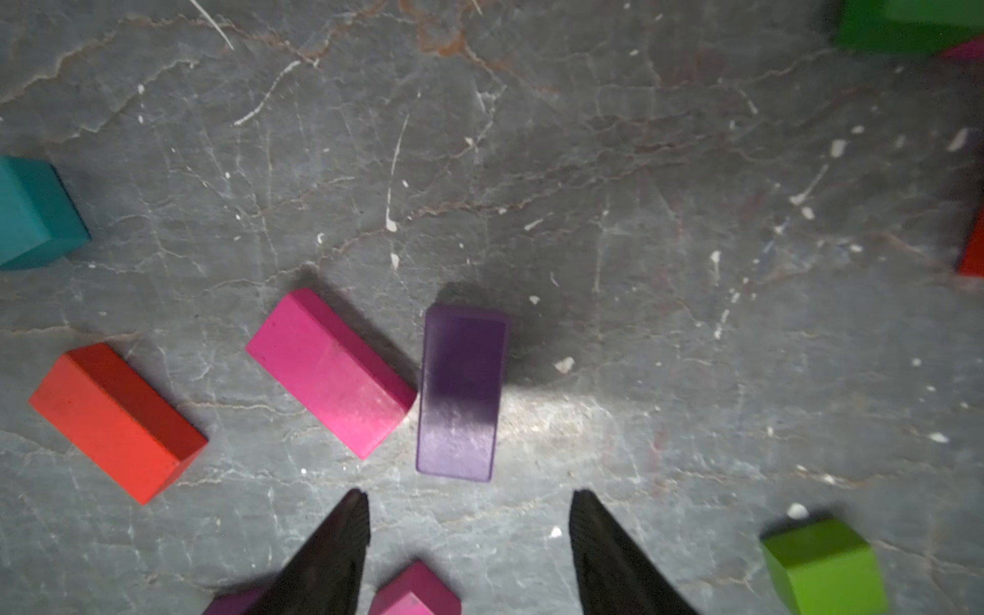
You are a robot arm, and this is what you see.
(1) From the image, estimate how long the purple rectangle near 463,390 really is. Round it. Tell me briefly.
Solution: 0.06 m end to end.
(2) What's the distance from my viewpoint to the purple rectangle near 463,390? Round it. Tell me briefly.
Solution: About 0.13 m.
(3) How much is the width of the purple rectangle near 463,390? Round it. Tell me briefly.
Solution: Looks like 0.03 m.
